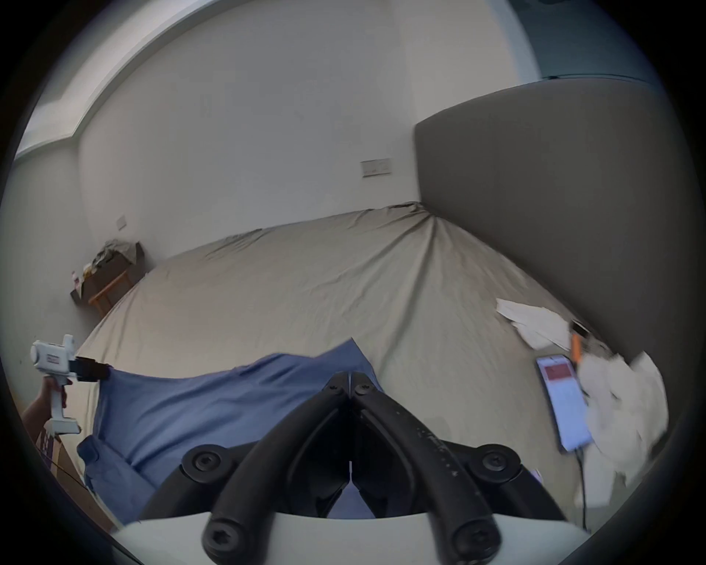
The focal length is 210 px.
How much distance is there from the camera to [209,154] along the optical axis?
3.117 ft

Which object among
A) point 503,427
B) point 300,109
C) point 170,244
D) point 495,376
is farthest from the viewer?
point 170,244

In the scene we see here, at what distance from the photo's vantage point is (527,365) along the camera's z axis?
244mm

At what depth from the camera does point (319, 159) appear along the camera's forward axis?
3.481 feet

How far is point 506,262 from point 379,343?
460 mm

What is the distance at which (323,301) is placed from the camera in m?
0.487

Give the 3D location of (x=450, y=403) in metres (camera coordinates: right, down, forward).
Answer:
(0.134, 0.165, 0.236)

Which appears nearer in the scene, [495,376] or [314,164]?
[495,376]

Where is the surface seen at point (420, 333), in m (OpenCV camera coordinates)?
(0.121, 0.091, 0.358)

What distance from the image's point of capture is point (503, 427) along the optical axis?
18.2 centimetres

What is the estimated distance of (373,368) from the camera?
1.019ft

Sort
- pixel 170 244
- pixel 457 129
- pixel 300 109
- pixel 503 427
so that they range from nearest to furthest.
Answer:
pixel 503 427 → pixel 457 129 → pixel 300 109 → pixel 170 244

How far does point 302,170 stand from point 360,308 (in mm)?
1009

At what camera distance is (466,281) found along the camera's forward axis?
1.530 feet

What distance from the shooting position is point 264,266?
2.373 ft

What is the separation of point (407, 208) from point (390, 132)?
464mm

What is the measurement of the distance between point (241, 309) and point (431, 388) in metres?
0.484

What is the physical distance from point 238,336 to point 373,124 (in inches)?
48.04

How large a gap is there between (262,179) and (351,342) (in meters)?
1.169

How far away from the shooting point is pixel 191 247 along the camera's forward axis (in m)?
1.251

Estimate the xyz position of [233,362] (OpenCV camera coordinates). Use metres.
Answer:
(-0.237, 0.156, 0.352)

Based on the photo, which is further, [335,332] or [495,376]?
[335,332]

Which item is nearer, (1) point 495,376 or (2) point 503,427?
(2) point 503,427
